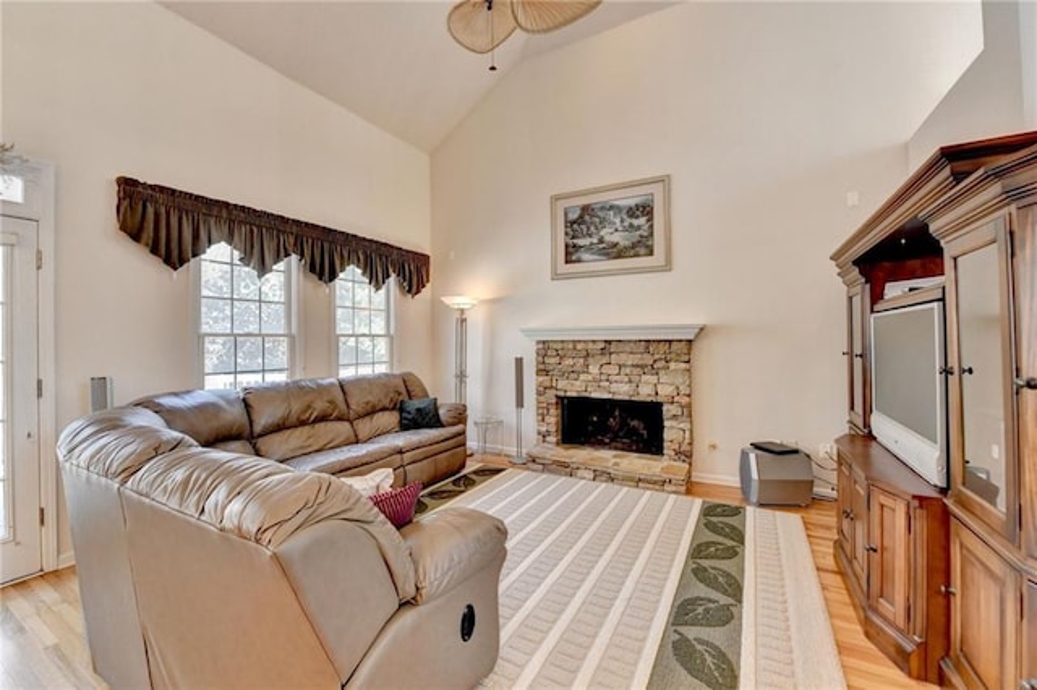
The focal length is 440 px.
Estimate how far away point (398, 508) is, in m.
1.483
